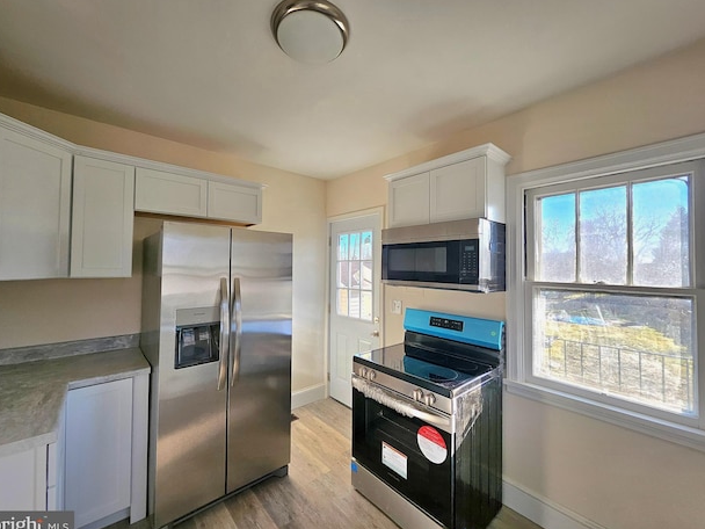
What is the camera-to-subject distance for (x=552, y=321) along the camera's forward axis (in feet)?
6.08

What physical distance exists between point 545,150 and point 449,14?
105 centimetres

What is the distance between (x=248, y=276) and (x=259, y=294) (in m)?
0.14

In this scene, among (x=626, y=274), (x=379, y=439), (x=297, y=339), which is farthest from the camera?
(x=297, y=339)

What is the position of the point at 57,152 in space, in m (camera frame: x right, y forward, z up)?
(-1.71, 1.73, 0.65)

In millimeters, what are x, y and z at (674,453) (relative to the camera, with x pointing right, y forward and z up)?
(1515, 1394, -885)

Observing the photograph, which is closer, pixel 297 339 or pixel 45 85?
pixel 45 85

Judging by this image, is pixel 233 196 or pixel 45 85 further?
pixel 233 196

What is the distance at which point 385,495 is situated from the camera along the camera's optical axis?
6.11 ft

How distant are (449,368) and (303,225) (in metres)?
2.18

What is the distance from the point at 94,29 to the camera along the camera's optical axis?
1.31m

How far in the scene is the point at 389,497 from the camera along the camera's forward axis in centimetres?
184

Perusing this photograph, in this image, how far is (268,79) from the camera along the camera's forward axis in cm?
164

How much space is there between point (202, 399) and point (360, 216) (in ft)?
6.90

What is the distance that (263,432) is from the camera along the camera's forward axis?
2.11 m

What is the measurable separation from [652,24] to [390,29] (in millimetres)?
1109

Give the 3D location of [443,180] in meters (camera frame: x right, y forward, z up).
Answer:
(0.62, 2.02, 0.58)

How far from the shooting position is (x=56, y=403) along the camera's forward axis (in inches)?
55.1

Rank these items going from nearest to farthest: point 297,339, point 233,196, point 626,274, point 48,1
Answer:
point 48,1, point 626,274, point 233,196, point 297,339

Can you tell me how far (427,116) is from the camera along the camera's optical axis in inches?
79.8

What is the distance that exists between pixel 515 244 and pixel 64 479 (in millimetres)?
2932

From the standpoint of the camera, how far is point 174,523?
1786 mm

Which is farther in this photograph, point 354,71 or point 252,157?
point 252,157
